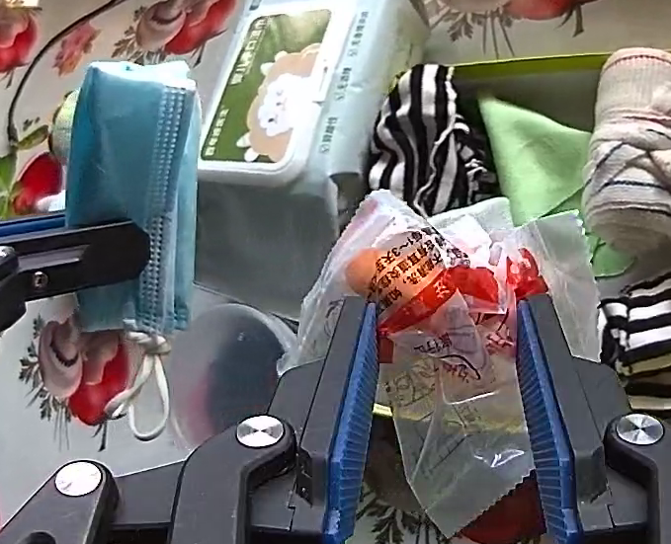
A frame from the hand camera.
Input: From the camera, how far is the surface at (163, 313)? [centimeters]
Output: 19.3 cm
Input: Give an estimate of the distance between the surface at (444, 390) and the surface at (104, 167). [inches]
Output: 4.5 in
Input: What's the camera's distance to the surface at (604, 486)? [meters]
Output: 0.074 m
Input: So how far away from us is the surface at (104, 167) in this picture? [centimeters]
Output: 16.8 cm
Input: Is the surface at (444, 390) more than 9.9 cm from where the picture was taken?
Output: yes
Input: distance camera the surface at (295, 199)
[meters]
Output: 0.247 m
